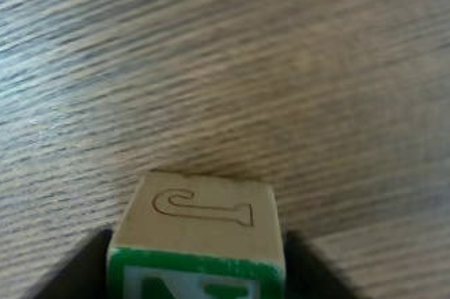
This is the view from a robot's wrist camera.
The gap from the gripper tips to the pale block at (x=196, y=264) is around 2.3cm.
